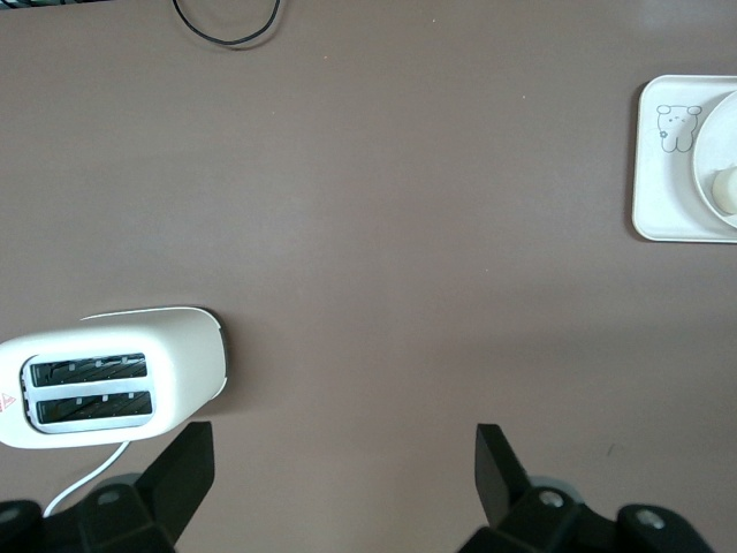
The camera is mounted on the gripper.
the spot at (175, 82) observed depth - 61.5 centimetres.
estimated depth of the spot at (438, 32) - 60.6 centimetres.
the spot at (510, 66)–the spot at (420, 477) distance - 59.1 centimetres.
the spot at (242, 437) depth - 64.4 centimetres.
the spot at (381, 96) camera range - 61.2 centimetres.
